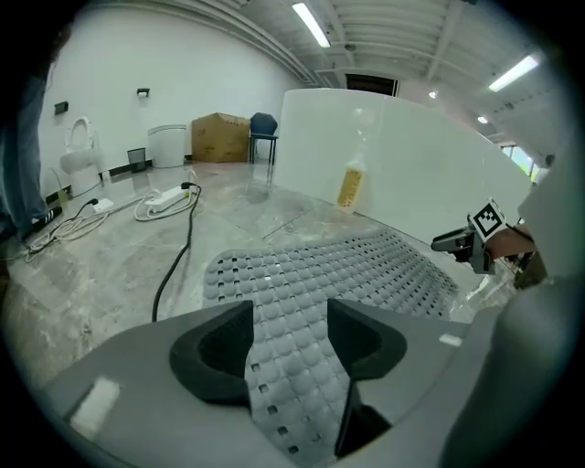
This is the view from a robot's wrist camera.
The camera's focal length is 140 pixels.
Depth of the point at (355, 176) from the viewer? Reply in plain English. Answer: Depth: 52 cm.
Depth to the bath mat at (339, 265), please. Reply in plain English. Not visible? Then just say 'not visible'. Answer: It's about 30 cm away.
Find the depth of the point at (295, 132). Reply in plain English. Answer: I'd estimate 64 cm.
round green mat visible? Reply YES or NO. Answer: NO
